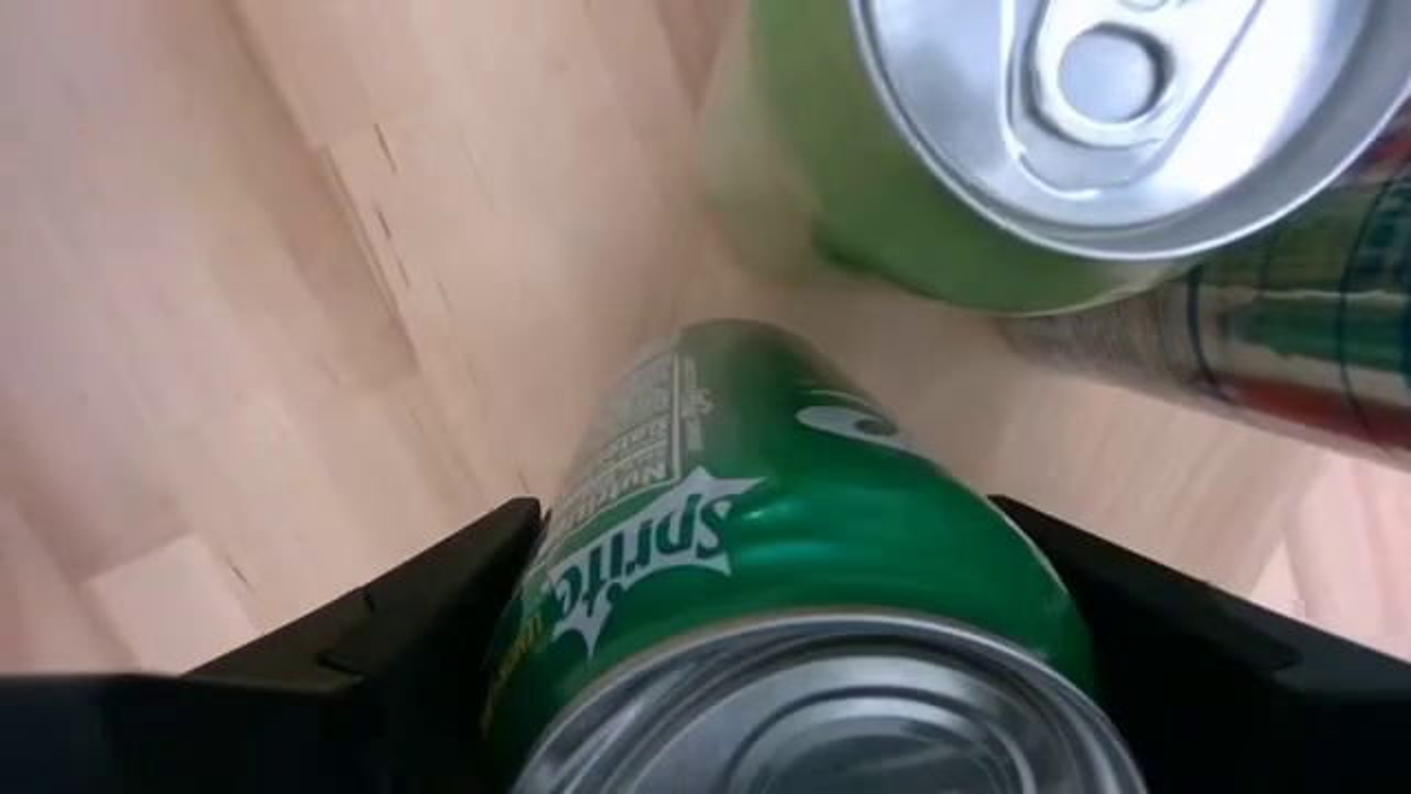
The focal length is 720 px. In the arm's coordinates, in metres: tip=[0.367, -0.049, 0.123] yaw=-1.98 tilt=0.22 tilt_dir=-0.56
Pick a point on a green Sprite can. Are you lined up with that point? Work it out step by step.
Green Sprite can: at (770, 550)
Where the gripper would land: (769, 524)
Gap right in the image: about -0.005 m
Gap up in the image: about 0.012 m (as if seen from straight overhead; perspective puts the point's pixel below the landing spot)
Image right, in the arm's axes = (cos(yaw), sin(yaw)) = (cos(-1.98), sin(-1.98)) = (-0.398, -0.917)
Image up, in the arm's axes = (-sin(yaw), cos(yaw)) = (0.917, -0.398)
Move = gap right * image right + gap up * image up = -0.005 * (-0.398, -0.917) + 0.012 * (0.917, -0.398) = (0.013, 0.000) m
New position = tip + move = (0.367, -0.049) + (0.013, 0.000) = (0.380, -0.049) m
Length of the move = sqrt(0.013^2 + 0.000^2) = 0.013 m
Lined up (within 0.02 m)? 0.013 < 0.02, so yes
